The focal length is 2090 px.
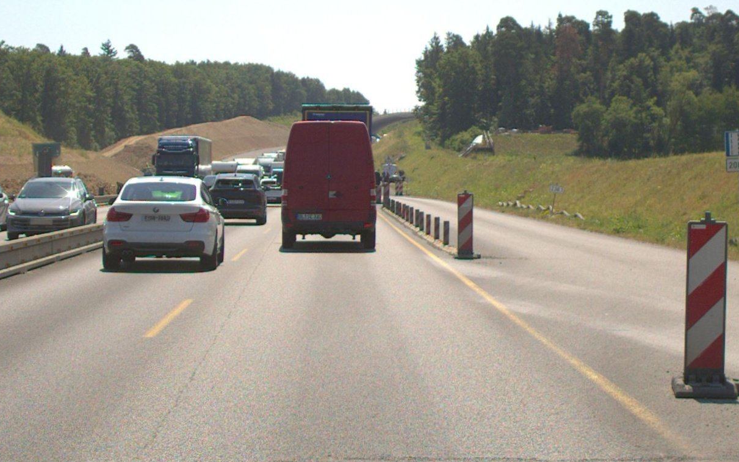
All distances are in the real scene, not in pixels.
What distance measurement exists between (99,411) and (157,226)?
18.7m

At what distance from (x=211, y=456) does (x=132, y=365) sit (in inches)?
205

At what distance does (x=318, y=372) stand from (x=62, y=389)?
2.22m

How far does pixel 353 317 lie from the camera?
22371 millimetres

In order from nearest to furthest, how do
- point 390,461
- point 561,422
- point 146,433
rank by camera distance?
point 390,461 < point 146,433 < point 561,422

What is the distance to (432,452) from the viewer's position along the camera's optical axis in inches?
455

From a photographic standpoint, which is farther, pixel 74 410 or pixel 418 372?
pixel 418 372

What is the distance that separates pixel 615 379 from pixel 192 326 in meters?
6.37

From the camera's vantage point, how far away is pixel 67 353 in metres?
17.7

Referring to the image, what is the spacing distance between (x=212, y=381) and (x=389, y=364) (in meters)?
1.99

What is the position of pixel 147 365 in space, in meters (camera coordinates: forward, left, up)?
(16.53, 1.76, -1.06)

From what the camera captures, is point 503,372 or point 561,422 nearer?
point 561,422

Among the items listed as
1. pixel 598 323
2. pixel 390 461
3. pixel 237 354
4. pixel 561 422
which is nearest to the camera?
pixel 390 461

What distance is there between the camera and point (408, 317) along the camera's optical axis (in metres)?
22.5

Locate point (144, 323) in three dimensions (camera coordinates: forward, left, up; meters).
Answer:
(21.04, 2.27, -0.92)

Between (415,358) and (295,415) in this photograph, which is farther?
(415,358)

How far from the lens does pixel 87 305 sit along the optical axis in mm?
24020

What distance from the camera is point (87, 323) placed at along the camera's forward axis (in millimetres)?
20922

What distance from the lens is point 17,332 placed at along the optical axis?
19.9m

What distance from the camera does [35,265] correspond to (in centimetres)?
3148

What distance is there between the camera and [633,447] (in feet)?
39.0

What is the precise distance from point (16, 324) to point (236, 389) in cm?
630

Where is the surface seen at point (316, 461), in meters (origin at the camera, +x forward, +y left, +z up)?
(11.10, 0.28, -1.21)
